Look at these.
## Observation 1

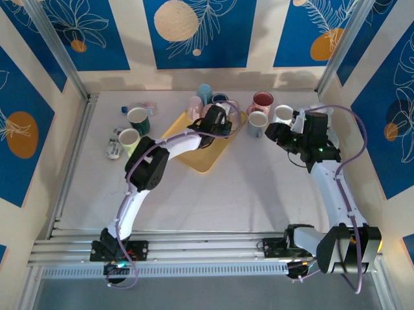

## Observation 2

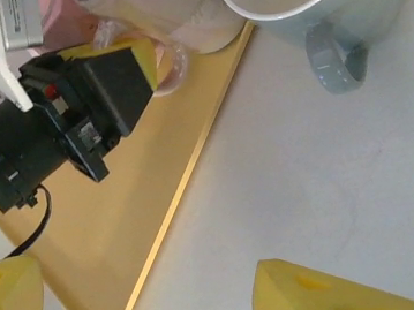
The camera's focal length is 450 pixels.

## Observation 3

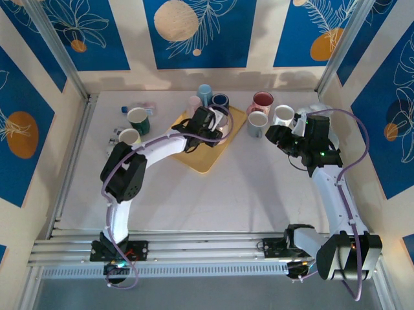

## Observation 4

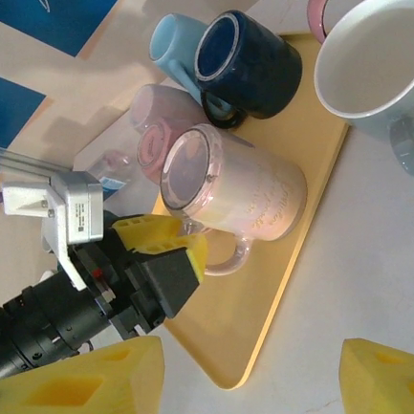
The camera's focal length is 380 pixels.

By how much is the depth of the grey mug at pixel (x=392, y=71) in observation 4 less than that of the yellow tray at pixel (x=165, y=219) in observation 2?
5.0 inches

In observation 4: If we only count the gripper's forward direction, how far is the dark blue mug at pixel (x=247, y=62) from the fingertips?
Approximately 12.7 inches

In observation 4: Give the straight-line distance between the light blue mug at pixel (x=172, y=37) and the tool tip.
Approximately 15.9 inches

